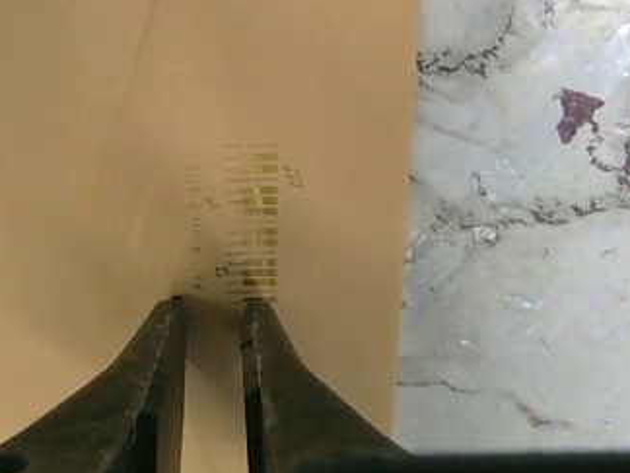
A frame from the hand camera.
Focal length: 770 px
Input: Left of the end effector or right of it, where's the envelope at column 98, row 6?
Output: Left, I think.
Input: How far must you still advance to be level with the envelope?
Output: Approx. 29 mm.
